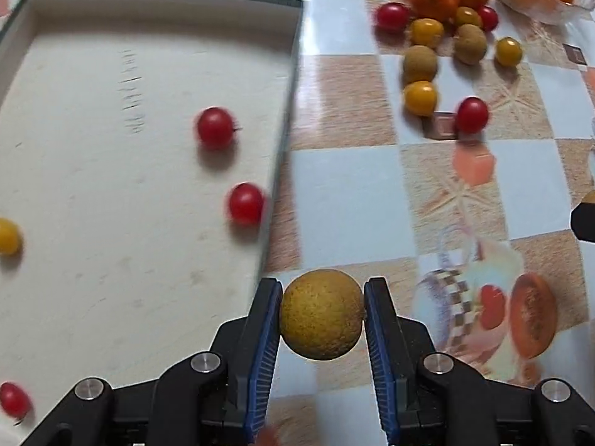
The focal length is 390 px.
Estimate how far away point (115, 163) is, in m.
0.197
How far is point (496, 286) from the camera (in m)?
0.210
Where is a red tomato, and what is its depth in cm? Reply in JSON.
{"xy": [244, 198], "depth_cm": 18.6}
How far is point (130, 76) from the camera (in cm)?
21.3
